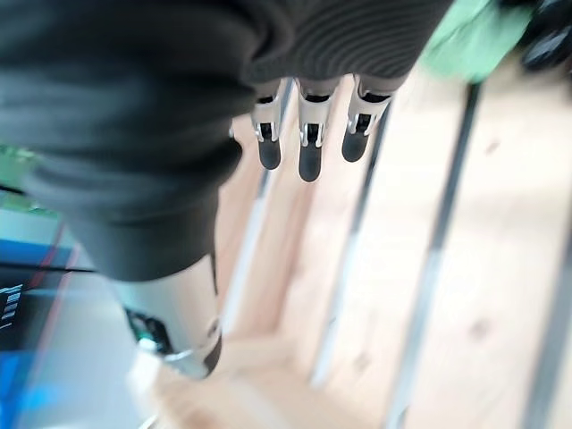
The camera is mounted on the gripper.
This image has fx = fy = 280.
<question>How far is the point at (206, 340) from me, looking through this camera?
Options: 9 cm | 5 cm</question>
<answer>9 cm</answer>
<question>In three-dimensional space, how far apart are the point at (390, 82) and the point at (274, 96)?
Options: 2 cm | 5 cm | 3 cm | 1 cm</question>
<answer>5 cm</answer>
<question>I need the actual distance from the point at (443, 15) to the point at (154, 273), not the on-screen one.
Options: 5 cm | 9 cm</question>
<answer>9 cm</answer>
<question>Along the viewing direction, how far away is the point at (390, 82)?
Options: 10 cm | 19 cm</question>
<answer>10 cm</answer>
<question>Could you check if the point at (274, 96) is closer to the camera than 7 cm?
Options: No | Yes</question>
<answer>No</answer>
